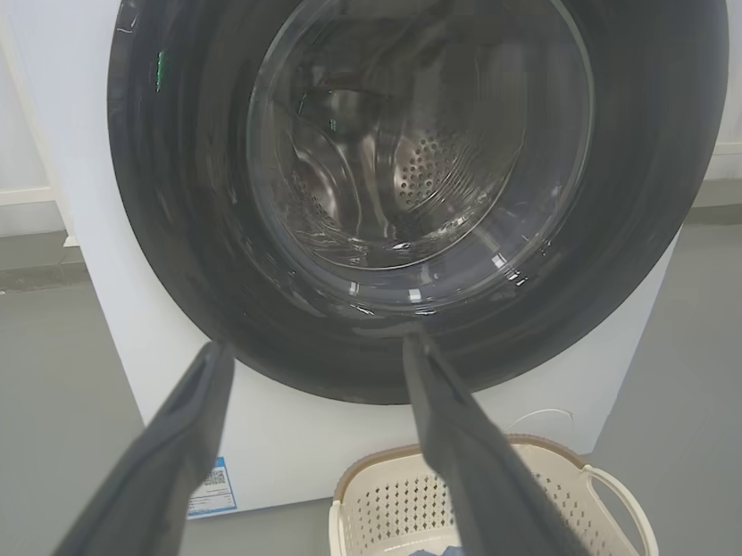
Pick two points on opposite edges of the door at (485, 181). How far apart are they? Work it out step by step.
Physical size ≈ 46.3 cm
Opposite edges: (118, 181), (701, 181)
Size in pixels = 701 - 118 = 583 px
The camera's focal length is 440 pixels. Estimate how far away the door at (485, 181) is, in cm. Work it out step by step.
Distance from the camera = focal length * physical size / size in pixels = 440 * 46.3 / 583 = 34.9 cm
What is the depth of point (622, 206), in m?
0.371
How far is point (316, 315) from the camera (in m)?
0.397
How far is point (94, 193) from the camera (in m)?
0.338
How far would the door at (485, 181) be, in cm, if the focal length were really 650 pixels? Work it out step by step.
Distance from the camera = focal length * physical size / size in pixels = 650 * 46.3 / 583 = 51.6 cm
